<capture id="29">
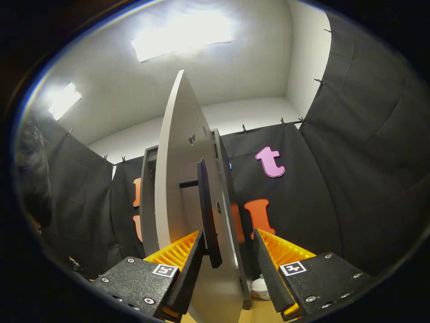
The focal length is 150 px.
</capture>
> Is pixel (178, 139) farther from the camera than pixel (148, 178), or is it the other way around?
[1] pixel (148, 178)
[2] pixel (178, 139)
[1] pixel (148, 178)
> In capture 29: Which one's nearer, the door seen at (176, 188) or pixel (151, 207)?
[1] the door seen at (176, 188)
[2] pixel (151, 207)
[1] the door seen at (176, 188)
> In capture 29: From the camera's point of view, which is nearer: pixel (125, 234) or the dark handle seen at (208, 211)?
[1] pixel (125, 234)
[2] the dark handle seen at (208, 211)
[2] the dark handle seen at (208, 211)
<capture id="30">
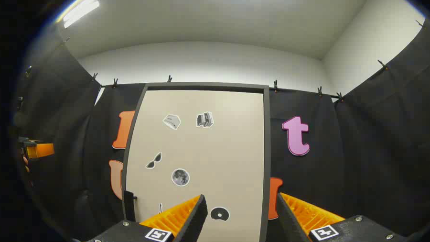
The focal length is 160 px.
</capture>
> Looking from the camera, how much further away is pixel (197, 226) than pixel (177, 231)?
0.021 m
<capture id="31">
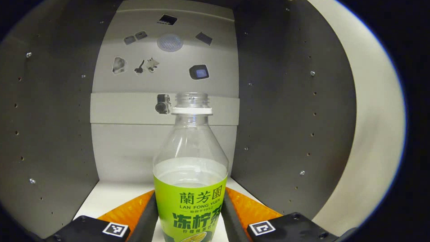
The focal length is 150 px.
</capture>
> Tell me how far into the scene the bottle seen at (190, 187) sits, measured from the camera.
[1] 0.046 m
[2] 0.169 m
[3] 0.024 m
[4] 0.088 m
[4] 0.088 m
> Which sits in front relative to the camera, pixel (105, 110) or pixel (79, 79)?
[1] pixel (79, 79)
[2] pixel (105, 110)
[1] pixel (79, 79)
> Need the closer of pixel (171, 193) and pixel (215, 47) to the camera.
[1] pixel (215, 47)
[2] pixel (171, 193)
[2] pixel (171, 193)
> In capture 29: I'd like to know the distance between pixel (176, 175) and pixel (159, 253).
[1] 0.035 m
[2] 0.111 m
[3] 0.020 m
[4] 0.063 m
[2] 0.111 m
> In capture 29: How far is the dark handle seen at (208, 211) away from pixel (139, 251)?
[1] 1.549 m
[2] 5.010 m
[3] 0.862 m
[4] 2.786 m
[3] 0.862 m
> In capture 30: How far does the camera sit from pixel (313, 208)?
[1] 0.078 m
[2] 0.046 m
[1] 0.078 m
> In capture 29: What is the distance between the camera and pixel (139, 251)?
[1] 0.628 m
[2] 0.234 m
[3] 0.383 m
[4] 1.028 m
[1] 0.628 m
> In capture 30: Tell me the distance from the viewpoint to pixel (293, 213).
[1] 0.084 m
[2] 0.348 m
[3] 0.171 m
[1] 0.084 m
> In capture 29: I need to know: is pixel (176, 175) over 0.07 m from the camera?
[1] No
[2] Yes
[2] Yes
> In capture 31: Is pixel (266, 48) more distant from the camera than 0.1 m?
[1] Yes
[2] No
[1] Yes
